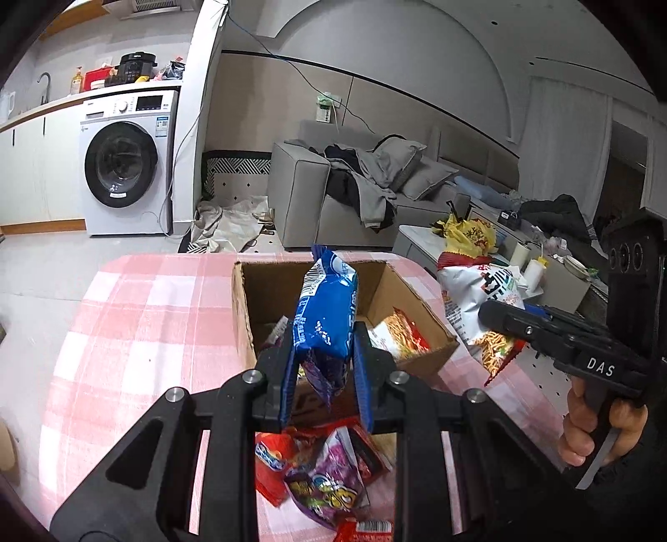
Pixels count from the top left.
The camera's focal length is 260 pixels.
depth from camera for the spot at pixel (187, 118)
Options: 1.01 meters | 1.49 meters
1.49 meters
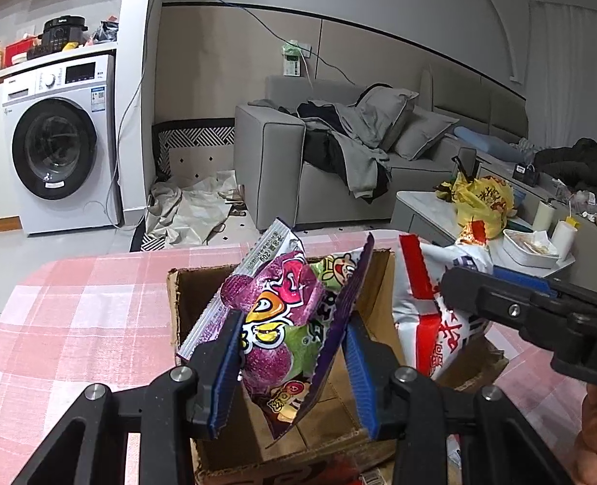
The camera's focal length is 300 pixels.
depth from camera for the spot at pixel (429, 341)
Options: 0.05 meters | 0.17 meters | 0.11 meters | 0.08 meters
0.17 meters
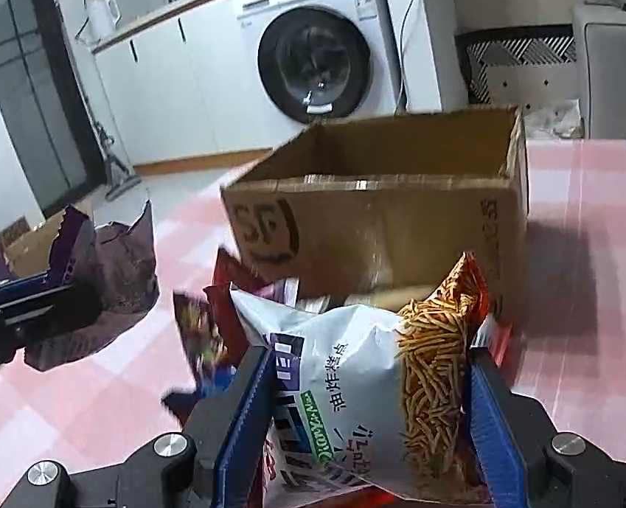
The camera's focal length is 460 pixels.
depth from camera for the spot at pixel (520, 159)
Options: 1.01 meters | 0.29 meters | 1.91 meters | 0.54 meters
0.29 meters
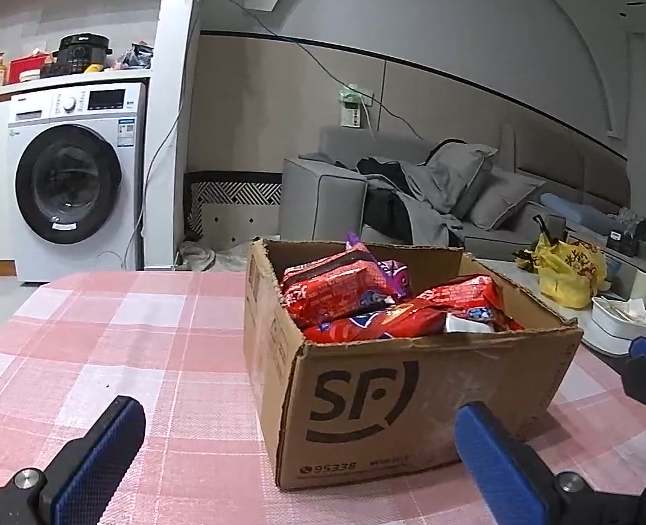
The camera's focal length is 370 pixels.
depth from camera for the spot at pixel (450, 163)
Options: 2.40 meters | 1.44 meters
2.40 meters
